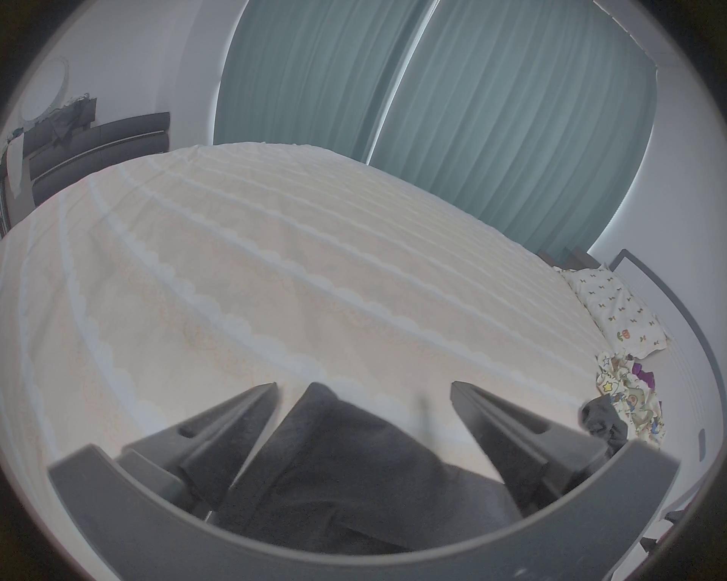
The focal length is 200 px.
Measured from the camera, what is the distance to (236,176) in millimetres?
294

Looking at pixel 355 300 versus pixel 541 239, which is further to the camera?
pixel 541 239

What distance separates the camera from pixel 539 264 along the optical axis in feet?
2.526

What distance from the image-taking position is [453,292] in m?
0.238

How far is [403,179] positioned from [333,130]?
0.595 metres

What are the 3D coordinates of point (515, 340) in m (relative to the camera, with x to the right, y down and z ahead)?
(0.200, 0.065, 0.213)

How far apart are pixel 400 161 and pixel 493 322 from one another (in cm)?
126.3

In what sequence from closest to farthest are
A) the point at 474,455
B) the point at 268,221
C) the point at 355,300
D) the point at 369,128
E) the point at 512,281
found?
the point at 474,455, the point at 355,300, the point at 268,221, the point at 512,281, the point at 369,128

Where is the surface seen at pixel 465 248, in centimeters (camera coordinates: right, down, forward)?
(22.7, -9.3, 40.1)

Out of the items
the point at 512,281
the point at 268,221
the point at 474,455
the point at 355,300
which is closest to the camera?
the point at 474,455

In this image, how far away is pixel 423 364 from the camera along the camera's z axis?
0.143 m

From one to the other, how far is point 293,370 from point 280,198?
0.265 meters

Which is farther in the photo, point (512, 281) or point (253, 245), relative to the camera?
point (512, 281)

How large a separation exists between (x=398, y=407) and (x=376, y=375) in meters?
0.025

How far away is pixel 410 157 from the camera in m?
1.094

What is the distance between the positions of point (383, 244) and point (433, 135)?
1204mm

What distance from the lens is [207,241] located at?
15.9 cm

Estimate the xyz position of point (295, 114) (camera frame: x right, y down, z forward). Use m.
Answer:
(-0.489, -1.272, 1.080)

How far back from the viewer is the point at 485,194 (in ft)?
3.524

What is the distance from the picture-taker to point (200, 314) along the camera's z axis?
0.358ft

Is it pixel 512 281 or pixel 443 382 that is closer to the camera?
pixel 443 382

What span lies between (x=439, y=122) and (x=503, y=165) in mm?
479

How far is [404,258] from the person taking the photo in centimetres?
25.9
